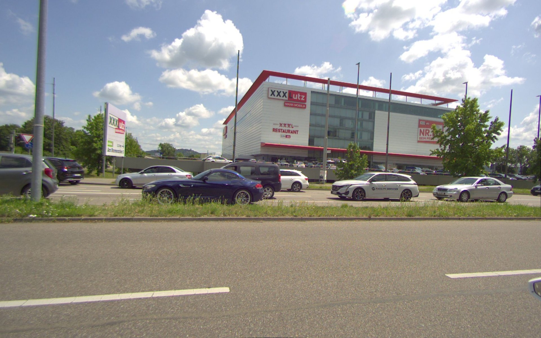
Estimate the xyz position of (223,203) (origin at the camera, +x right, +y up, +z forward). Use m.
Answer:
(-1.48, -0.94, 8.30)

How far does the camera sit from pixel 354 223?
6990 millimetres

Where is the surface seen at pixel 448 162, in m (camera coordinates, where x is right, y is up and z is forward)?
(20.96, 0.98, 33.00)

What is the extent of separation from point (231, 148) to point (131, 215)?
19.0 metres

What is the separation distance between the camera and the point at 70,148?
1397 inches

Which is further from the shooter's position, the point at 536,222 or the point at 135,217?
the point at 536,222

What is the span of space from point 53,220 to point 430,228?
27.9ft

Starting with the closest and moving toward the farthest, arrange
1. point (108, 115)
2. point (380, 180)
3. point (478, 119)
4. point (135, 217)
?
1. point (135, 217)
2. point (380, 180)
3. point (108, 115)
4. point (478, 119)

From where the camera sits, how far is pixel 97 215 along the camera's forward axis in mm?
6278

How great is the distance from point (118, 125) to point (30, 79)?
22.1 meters

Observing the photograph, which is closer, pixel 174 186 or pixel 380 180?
pixel 174 186

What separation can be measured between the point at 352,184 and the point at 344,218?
6544mm

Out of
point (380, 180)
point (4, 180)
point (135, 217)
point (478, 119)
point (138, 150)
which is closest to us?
point (135, 217)

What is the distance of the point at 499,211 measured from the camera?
914 centimetres

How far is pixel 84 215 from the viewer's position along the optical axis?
6.03 meters

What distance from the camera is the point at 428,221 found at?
24.8ft

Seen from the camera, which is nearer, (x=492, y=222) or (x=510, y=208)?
(x=492, y=222)

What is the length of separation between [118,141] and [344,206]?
24973mm

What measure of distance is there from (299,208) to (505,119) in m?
37.7

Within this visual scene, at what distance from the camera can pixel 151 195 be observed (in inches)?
343

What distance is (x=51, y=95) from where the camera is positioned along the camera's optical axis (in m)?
35.8

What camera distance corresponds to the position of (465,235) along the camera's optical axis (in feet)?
20.6

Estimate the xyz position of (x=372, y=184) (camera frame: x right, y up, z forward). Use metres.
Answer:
(4.97, -0.64, 13.87)
